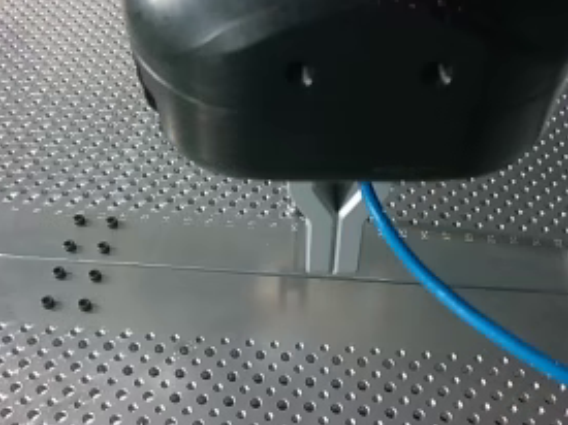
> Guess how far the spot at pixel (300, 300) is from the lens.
The camera is 52.4 cm from the spot at pixel (300, 300).
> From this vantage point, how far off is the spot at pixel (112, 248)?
The spot at pixel (112, 248) sits about 55.8 cm away.
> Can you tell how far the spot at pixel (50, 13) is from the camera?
The spot at pixel (50, 13) sits about 80.7 cm away.
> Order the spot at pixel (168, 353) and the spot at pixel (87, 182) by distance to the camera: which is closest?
That's the spot at pixel (168, 353).
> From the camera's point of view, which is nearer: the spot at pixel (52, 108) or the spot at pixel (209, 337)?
I'd say the spot at pixel (209, 337).
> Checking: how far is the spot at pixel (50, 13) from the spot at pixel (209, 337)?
They're about 52.4 cm apart.
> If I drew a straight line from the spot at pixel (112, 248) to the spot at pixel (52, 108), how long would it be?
Close to 21.5 cm.
